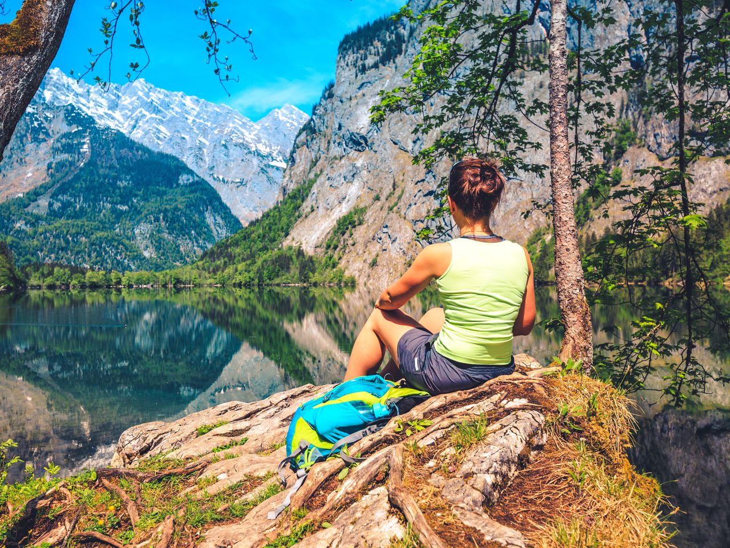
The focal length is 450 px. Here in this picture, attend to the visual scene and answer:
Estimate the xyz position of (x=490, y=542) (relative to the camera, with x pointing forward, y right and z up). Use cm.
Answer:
(284, 78, -168)

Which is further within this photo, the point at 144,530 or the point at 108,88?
the point at 108,88

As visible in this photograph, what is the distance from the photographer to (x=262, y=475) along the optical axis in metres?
5.62

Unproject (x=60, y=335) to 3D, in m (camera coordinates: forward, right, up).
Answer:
(51.84, -34.80, -7.00)

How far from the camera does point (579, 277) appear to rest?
5746mm

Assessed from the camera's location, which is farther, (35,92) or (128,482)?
(128,482)

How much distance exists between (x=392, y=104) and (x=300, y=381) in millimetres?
27871

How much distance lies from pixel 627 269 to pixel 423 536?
660 centimetres

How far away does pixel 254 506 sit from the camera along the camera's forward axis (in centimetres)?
452

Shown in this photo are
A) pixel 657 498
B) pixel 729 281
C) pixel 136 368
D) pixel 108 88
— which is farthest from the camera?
pixel 729 281

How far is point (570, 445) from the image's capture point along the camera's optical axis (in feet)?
13.1

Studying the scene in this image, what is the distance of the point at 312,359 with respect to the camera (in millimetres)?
39406

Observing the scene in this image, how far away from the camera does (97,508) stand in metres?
5.06

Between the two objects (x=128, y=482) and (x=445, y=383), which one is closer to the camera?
(x=445, y=383)

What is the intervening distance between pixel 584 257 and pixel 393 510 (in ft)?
22.0

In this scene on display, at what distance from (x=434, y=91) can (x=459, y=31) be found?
3.25 ft

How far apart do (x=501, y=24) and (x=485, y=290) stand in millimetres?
5223

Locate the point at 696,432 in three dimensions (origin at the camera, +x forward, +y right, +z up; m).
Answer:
(13.98, 10.21, -4.87)

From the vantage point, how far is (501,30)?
24.8ft

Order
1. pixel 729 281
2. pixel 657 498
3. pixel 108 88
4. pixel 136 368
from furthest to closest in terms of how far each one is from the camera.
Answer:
pixel 729 281, pixel 136 368, pixel 108 88, pixel 657 498

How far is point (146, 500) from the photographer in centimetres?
521

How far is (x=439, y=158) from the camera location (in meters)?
8.41

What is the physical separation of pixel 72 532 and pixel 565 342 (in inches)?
232
